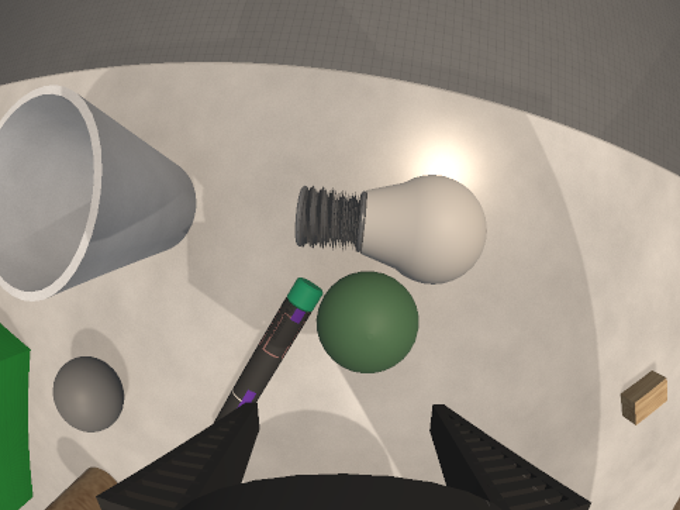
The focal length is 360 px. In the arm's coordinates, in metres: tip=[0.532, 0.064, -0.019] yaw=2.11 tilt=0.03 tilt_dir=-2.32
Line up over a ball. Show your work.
Ball: pixel (368, 321)
Going straight down, the gripper lands at: (346, 366)
Error right in the image ≈ 0.008 m
Error up in the image ≈ 0.033 m
Image right, in the arm's axes = (cos(yaw), sin(yaw)) = (cos(2.11), sin(2.11)) = (-0.513, 0.858)
Image up, in the arm's axes = (-sin(yaw), cos(yaw)) = (-0.858, -0.513)
Move = error right × image right + error up × image up = 0.008 × (-0.513, 0.858) + 0.033 × (-0.858, -0.513) = (-0.032, -0.010) m
Goal = tip + move = (0.532, 0.064) + (-0.032, -0.010) = (0.500, 0.054) m
Length of the move = √((-0.032)² + (-0.010)²) = 0.034 m
Lined up before moving (within 0.02 m)? 0.034 ≥ 0.02, so no
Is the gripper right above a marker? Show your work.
Marker: pixel (273, 344)
Going straight down, the gripper lands at: (346, 366)
Error right in the image ≈ -0.033 m
Error up in the image ≈ 0.014 m
Image right, in the arm's axes = (cos(yaw), sin(yaw)) = (cos(2.11), sin(2.11)) = (-0.513, 0.858)
Image up, in the arm's axes = (-sin(yaw), cos(yaw)) = (-0.858, -0.513)
Move = error right × image right + error up × image up = -0.033 × (-0.513, 0.858) + 0.014 × (-0.858, -0.513) = (0.005, -0.035) m
Goal = tip + move = (0.532, 0.064) + (0.005, -0.035) = (0.537, 0.029) m
Length of the move = √(0.005² + (-0.035)²) = 0.035 m
Lined up (within 0.02 m)? 0.035 ≥ 0.02, so no
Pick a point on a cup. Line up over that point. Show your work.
Cup: pixel (57, 193)
Going straight down, the gripper lands at: (346, 366)
Error right in the image ≈ -0.126 m
Error up in the image ≈ 0.084 m
Image right, in the arm's axes = (cos(yaw), sin(yaw)) = (cos(2.11), sin(2.11)) = (-0.513, 0.858)
Image up, in the arm's axes = (-sin(yaw), cos(yaw)) = (-0.858, -0.513)
Move = error right × image right + error up × image up = -0.126 × (-0.513, 0.858) + 0.084 × (-0.858, -0.513) = (-0.007, -0.151) m
Goal = tip + move = (0.532, 0.064) + (-0.007, -0.151) = (0.525, -0.087) m
Length of the move = √((-0.007)² + (-0.151)²) = 0.151 m
Lined up before moving (within 0.02 m)? 0.151 ≥ 0.02, so no
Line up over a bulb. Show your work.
Bulb: pixel (400, 226)
Going straight down, the gripper lands at: (346, 366)
Error right in the image ≈ 0.019 m
Error up in the image ≈ 0.067 m
Image right, in the arm's axes = (cos(yaw), sin(yaw)) = (cos(2.11), sin(2.11)) = (-0.513, 0.858)
Image up, in the arm's axes = (-sin(yaw), cos(yaw)) = (-0.858, -0.513)
Move = error right × image right + error up × image up = 0.019 × (-0.513, 0.858) + 0.067 × (-0.858, -0.513) = (-0.067, -0.018) m
Goal = tip + move = (0.532, 0.064) + (-0.067, -0.018) = (0.465, 0.046) m
Length of the move = √((-0.067)² + (-0.018)²) = 0.069 m
Lined up before moving (within 0.02 m)? 0.069 ≥ 0.02, so no
